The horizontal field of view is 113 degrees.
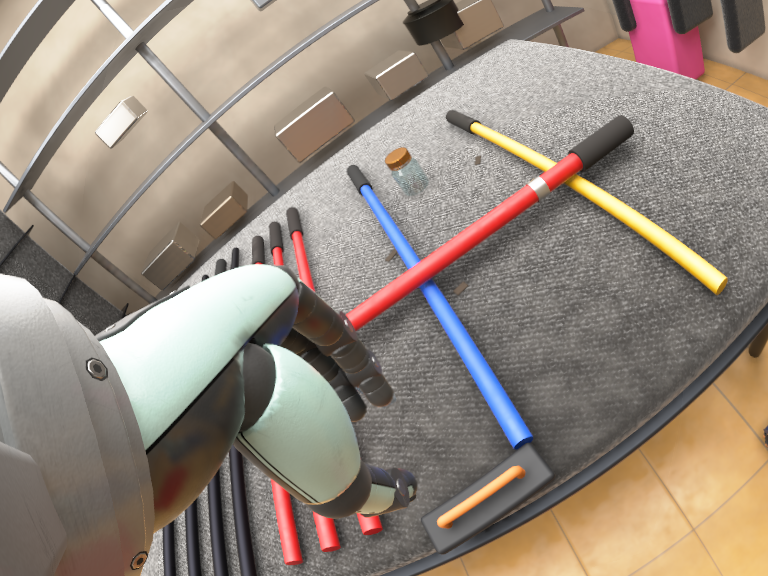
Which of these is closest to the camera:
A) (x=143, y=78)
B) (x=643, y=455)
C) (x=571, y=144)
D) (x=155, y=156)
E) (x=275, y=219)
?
(x=571, y=144)

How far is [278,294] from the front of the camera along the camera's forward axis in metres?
0.11

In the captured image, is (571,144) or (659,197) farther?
(571,144)

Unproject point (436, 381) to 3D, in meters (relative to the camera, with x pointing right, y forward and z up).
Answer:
(0.074, 0.533, -0.131)

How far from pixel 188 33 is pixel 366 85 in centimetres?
102.8

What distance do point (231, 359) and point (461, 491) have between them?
0.41 metres

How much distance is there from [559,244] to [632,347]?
0.21 m

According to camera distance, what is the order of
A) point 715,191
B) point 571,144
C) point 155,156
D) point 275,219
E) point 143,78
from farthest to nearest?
point 155,156
point 143,78
point 275,219
point 571,144
point 715,191

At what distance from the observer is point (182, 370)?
64 millimetres

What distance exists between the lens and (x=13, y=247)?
121.1 centimetres

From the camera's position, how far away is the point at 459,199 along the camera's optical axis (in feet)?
2.46

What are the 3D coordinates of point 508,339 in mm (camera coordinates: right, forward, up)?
(170, 509, -70)

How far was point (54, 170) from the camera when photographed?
1637 mm

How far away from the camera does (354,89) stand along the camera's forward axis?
6.490 ft

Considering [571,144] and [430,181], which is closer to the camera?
[571,144]

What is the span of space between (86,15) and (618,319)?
8.133 ft

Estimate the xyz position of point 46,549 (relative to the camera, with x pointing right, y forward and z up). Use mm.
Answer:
(-25, 16, -19)

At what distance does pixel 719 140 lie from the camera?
465mm

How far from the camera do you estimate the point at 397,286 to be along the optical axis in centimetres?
61.1

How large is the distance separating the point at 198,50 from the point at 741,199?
86.80 inches

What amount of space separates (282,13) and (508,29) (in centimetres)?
117.3

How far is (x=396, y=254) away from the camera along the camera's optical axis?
75.4 cm

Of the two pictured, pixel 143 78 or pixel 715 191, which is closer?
pixel 715 191
